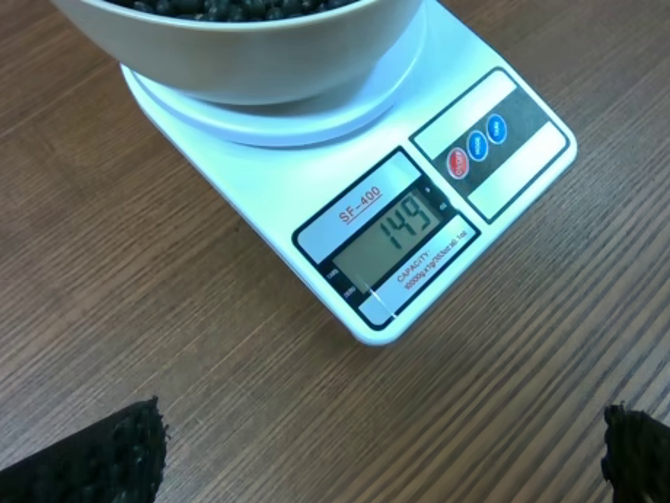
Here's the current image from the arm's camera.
Measure the gap from the fingertips to the bowl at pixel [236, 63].
around 11.8 cm

how far left-right is the scale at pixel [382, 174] relative to the hand
left 0.6 cm

Robot, how far are your fingertips from the display?
around 12.9 cm

I want to point straight at the scale. In my camera view, up or down?
up

